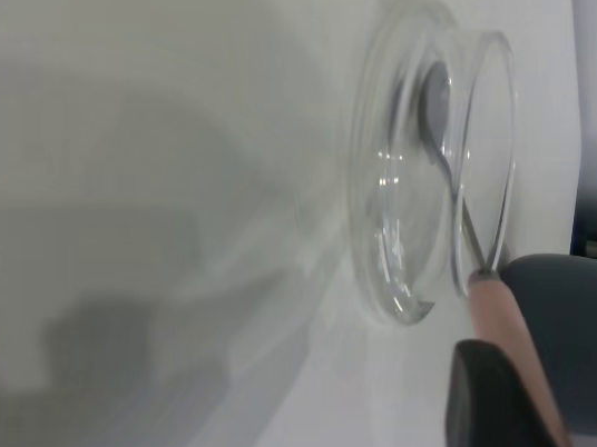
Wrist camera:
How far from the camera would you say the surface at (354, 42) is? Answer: ~16cm
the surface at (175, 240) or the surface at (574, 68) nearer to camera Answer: the surface at (175, 240)
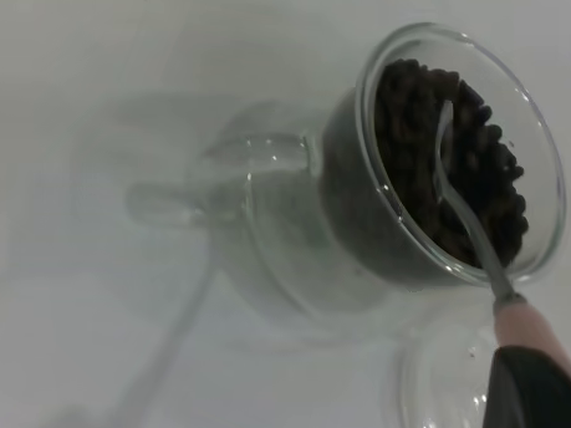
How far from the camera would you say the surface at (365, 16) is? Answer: ~36cm
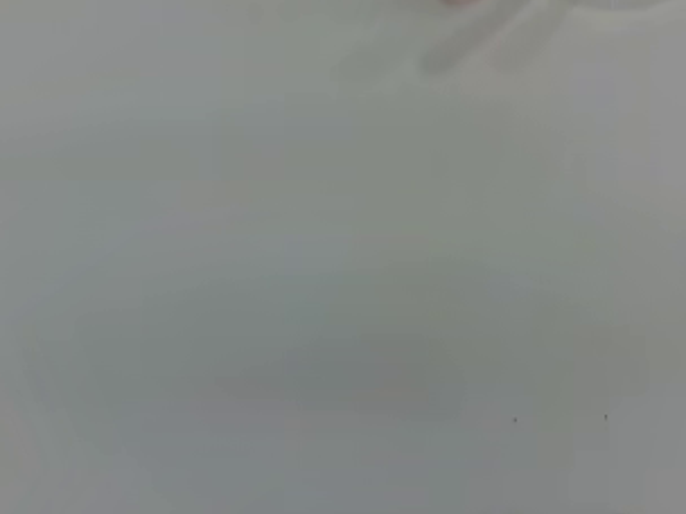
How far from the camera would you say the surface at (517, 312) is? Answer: ~51cm
